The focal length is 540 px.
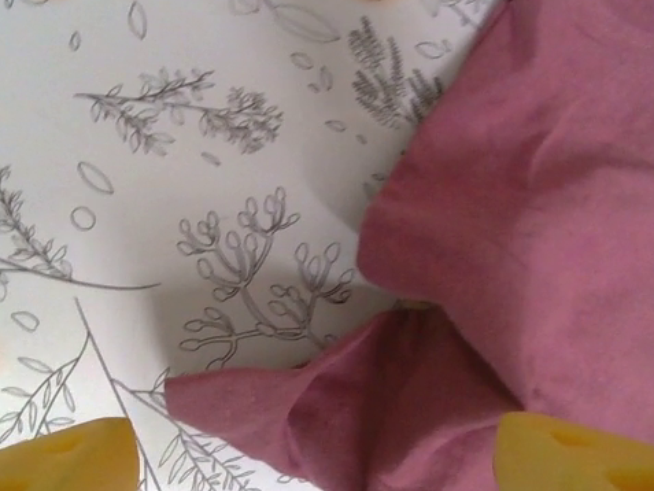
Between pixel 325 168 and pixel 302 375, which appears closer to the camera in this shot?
pixel 302 375

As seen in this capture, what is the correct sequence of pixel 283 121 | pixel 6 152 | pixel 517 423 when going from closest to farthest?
pixel 517 423 < pixel 6 152 < pixel 283 121

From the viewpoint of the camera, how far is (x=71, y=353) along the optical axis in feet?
0.46

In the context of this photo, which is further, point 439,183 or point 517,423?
point 439,183

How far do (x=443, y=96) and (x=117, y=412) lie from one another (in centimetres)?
13.4

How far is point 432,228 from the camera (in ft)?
0.49

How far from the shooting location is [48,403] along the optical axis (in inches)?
5.43

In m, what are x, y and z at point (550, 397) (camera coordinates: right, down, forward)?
(0.071, 0.048, 0.171)

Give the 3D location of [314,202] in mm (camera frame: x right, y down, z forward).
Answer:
(-4, -13, 159)

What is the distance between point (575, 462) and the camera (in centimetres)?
7.2

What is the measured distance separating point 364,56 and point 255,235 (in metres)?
0.06

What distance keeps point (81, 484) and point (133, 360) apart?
0.248 ft

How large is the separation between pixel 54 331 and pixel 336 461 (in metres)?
0.08

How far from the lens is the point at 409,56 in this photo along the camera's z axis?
0.552ft

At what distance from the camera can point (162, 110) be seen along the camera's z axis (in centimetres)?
14.7

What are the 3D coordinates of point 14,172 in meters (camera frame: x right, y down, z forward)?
(-0.082, -0.019, 0.136)

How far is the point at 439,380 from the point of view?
14.6cm

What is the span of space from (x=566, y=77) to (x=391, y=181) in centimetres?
7.1

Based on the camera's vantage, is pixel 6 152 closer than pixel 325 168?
Yes

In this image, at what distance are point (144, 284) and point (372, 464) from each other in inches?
3.11

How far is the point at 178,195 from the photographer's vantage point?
14.8cm

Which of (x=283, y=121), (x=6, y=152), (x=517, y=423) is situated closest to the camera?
(x=517, y=423)

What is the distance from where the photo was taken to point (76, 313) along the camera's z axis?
140 millimetres
